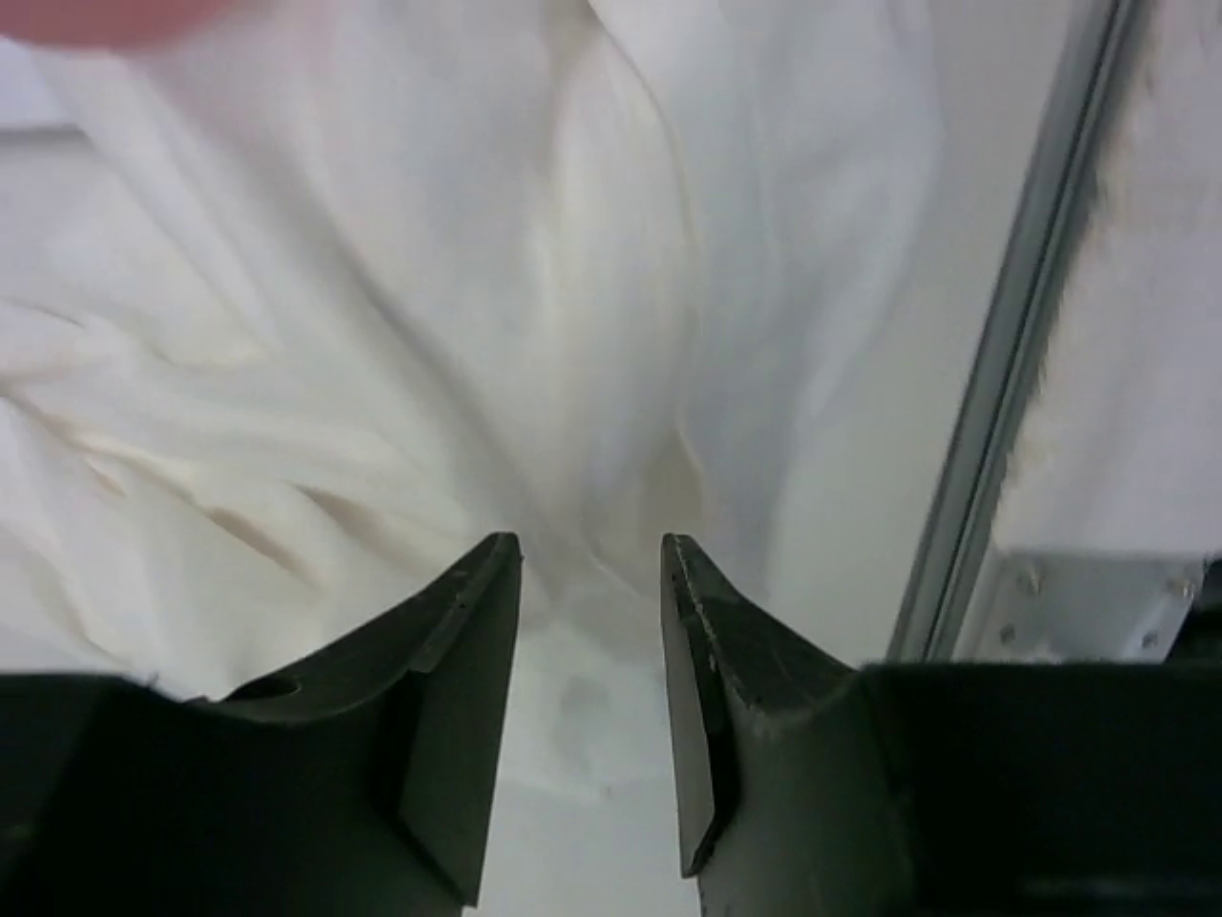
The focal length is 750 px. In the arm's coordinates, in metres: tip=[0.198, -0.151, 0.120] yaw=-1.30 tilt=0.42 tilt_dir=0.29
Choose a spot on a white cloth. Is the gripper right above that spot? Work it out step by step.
White cloth: at (413, 277)
Spot straight below the gripper: (600, 390)
Error right in the picture ~ -0.056 m
Error up in the picture ~ 0.032 m
Picture right, in the arm's axes = (cos(yaw), sin(yaw)) = (cos(-1.30), sin(-1.30)) = (0.267, -0.964)
Picture up, in the arm's axes = (-sin(yaw), cos(yaw)) = (0.964, 0.267)
Move = error right * picture right + error up * picture up = -0.056 * (0.267, -0.964) + 0.032 * (0.964, 0.267) = (0.016, 0.063) m
Goal = tip + move = (0.198, -0.151) + (0.016, 0.063) = (0.214, -0.088) m
Length of the move = sqrt(0.016**2 + 0.063**2) = 0.065 m
Lined up (within 0.02 m)? 0.065 >= 0.02, so no
